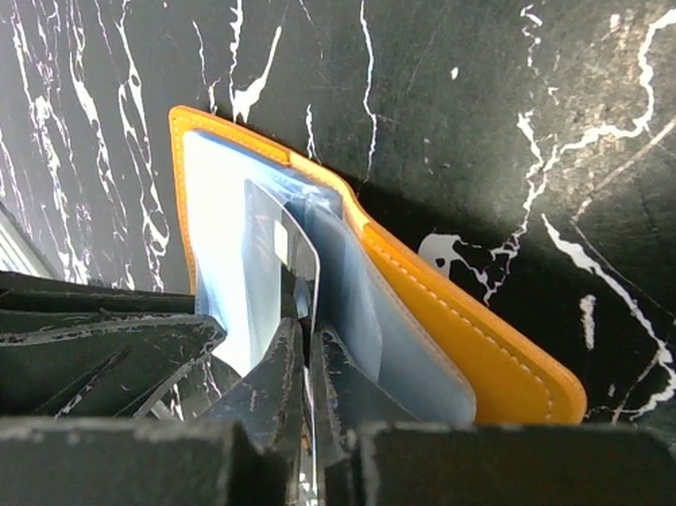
Operator: How much depth separates the spot at (x=387, y=340) from the spot at (x=107, y=45)?
(a) 15cm
(b) 9cm
Robot: b
Operator: How far is the spot at (x=513, y=162) from where the picture was taken?
(a) 6cm
(b) 10cm
Robot: b
Operator: Does the camera see the spot at (x=371, y=196) from a shorter distance than the spot at (x=667, y=162)?
(a) No
(b) Yes
Robot: a
Operator: Work out how far the spot at (x=390, y=300) is from the camera's viewpoint.
(a) 6cm
(b) 12cm
Robot: b
Operator: If I'm looking through this camera, how far away is the spot at (x=320, y=373)?
(a) 10cm
(b) 21cm
Robot: a
Operator: Measure the spot at (x=371, y=196) to the spot at (x=387, y=340), straight line.
(a) 4cm
(b) 7cm
(c) 2cm
Robot: a
Operator: Length of the straight line joining the spot at (x=667, y=162) and the spot at (x=320, y=373)?
(a) 17cm
(b) 7cm
(c) 11cm
Robot: b
